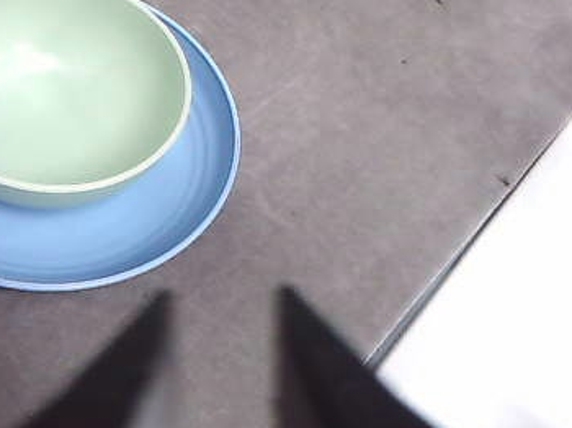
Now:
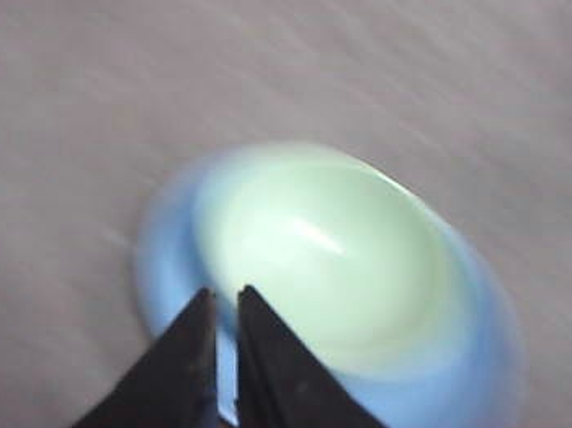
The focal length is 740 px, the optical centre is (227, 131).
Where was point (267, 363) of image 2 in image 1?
on the gripper
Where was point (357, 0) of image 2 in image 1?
out of view
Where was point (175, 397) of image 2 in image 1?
on the gripper
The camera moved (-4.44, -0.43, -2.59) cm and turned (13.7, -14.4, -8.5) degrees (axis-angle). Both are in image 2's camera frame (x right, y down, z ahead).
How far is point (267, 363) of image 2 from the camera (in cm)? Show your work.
Same point in image 1: it moves with the camera, so can't triangulate
Depth by eye ~ 9.4 cm
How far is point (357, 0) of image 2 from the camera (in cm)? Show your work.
Same point in image 1: out of view, so can't triangulate
Depth by eye ~ 69.3 cm
